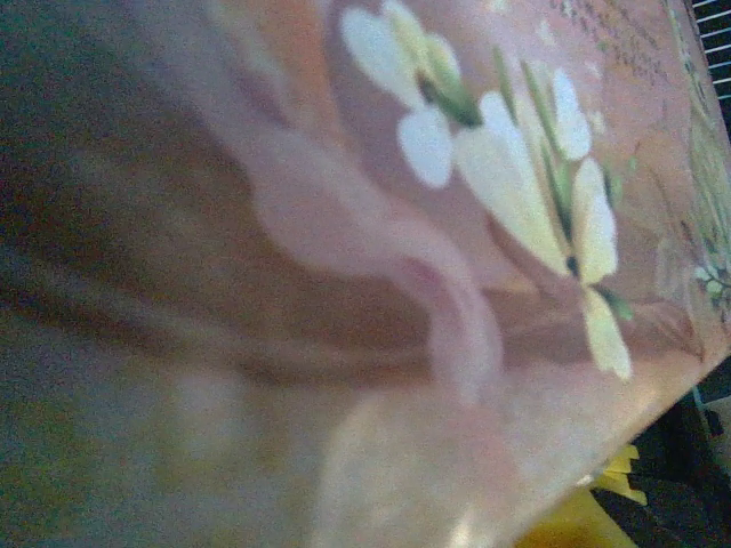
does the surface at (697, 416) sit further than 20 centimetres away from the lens nope
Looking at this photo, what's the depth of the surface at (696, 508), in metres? Somewhere near 0.114 metres.
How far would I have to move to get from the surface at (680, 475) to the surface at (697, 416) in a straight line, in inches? 0.8 inches
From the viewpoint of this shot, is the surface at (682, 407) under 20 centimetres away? yep
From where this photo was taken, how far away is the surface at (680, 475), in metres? It's about 0.118 metres away.
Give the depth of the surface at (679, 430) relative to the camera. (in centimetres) Around 12.3 centimetres.
